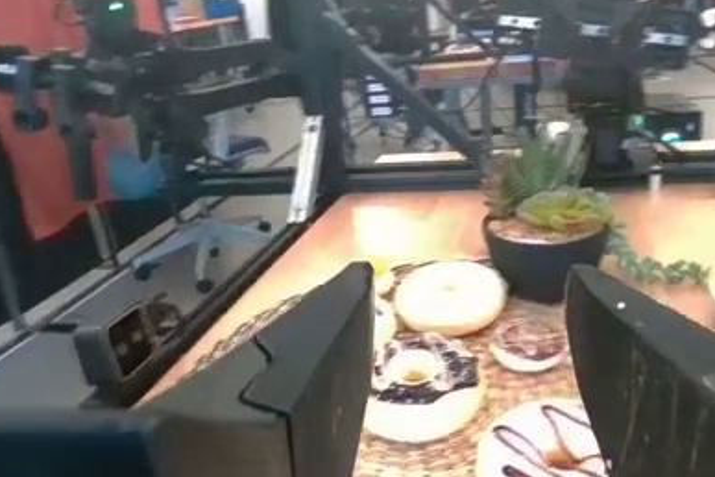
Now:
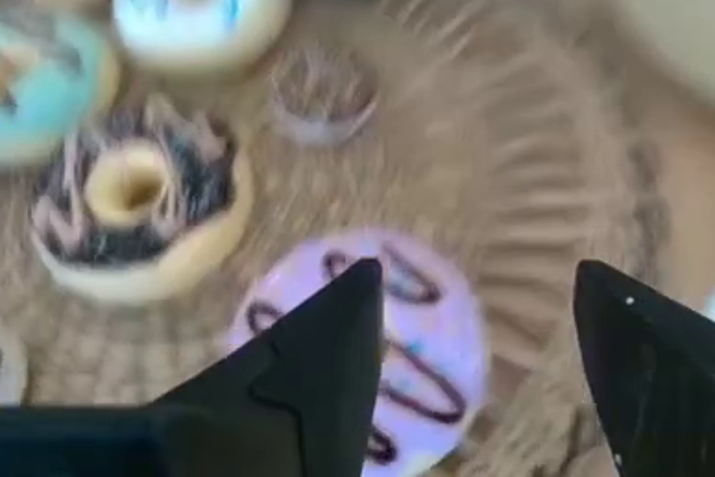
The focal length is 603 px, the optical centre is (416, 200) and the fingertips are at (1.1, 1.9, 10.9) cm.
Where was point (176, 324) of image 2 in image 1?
[431, 460]
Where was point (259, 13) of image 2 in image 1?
[485, 301]
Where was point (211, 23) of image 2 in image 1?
[458, 302]
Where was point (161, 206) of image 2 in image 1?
[436, 377]
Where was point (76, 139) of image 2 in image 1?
[383, 345]
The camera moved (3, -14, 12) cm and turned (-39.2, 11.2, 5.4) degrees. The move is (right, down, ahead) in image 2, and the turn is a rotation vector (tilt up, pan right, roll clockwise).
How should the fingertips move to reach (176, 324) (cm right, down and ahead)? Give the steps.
Same point in image 1: (431, 460)
Lens distortion: small
Corrected for the turn = (431, 460) rotated by (39.2, -11.2, -5.4) degrees = (313, 32)
Disparity in y = 32 - 324 = -292 px
Pixels from centre = 32 - 200 = -168 px
Depth = (focal length · move down - pixels from centre · move ahead) / disparity = (603 · (-14) - (-168) · 12) / (-292) = (-8442 - (-2016)) / (-292) = -6426 / (-292) = 22.0 cm
Right of the camera = (x - centre x) · depth / focal length = (176 - 416) · 22.0 / 603 = -8.8 cm
Down from the camera = (y - centre y) · depth / focal length = (324 - 200) · 22.0 / 603 = 4.5 cm
From the fingertips = (right, down, depth) - fingertips = (-8.8, 4.5, 22.0) - (1.1, 1.9, 10.9) = (-9.9, 2.6, 11.1) cm
Between the fingers? no
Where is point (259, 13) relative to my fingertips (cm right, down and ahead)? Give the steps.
Same point in image 1: (485, 301)
Lens distortion: small
Corrected for the turn = (485, 301) rotated by (39.2, -11.2, -5.4) degrees = (351, -146)
Disparity in y = -146 - 13 = -159 px
Pixels from centre = -146 - 200 = -346 px
Depth = (focal length · move down - pixels from centre · move ahead) / disparity = (603 · (-14) - (-346) · 12) / (-159) = (-8442 - (-4152)) / (-159) = -4290 / (-159) = 27.0 cm
Right of the camera = (x - centre x) · depth / focal length = (259 - 416) · 27.0 / 603 = -7.0 cm
Down from the camera = (y - centre y) · depth / focal length = (13 - 200) · 27.0 / 603 = -8.4 cm
From the fingertips = (right, down, depth) - fingertips = (-7.0, -8.4, 27.0) - (1.1, 1.9, 10.9) = (-8.1, -10.3, 16.1) cm
Between the fingers? no
